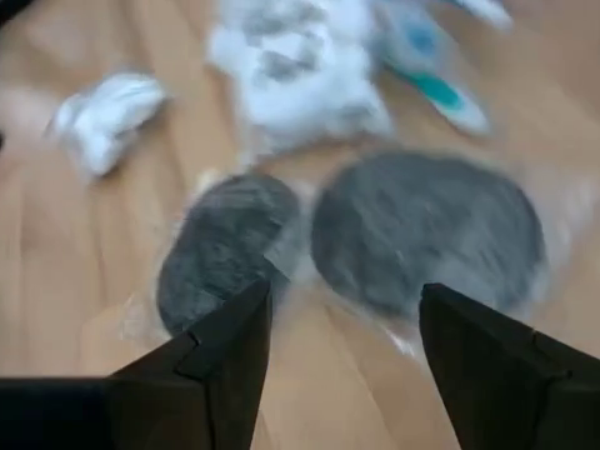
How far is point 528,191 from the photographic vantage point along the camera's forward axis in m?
0.166

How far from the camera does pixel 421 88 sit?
8.06 inches

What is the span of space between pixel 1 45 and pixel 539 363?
61.6 cm

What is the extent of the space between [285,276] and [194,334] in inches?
4.75

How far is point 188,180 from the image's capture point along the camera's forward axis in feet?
0.817

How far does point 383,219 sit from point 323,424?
3.56 inches

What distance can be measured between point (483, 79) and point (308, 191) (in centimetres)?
10.2

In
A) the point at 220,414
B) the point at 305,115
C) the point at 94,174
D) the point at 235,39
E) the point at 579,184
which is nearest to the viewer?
the point at 220,414

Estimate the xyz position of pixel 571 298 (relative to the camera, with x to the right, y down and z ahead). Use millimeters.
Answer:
(99, 27, 144)

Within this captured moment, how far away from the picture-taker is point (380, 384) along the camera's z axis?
158mm

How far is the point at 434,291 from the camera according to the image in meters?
0.097

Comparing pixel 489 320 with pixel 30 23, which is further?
pixel 30 23

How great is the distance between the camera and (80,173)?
301 millimetres

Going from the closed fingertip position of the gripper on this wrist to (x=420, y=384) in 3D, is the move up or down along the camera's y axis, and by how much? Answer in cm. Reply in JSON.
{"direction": "down", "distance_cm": 4.1}

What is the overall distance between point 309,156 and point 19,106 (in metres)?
0.332

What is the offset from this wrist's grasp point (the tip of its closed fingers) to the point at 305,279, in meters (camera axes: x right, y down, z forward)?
(-0.009, 0.006, 0.080)

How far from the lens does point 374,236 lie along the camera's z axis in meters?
0.183

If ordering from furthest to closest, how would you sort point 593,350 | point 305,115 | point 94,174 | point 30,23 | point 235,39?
point 30,23 → point 94,174 → point 235,39 → point 305,115 → point 593,350

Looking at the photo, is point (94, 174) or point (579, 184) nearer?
point (579, 184)

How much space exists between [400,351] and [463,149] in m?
0.096

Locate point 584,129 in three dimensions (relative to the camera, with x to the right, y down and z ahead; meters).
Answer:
(0.120, -0.040, 0.168)

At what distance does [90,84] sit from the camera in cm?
35.4

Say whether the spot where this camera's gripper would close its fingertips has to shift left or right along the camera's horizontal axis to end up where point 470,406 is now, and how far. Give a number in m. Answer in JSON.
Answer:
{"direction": "right", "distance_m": 0.022}

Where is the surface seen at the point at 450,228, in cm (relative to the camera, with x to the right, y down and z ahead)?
(6.4, 0.1, 17.1)

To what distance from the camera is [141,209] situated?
0.255 meters

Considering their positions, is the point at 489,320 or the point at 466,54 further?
the point at 466,54

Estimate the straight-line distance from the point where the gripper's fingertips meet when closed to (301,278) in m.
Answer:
0.082
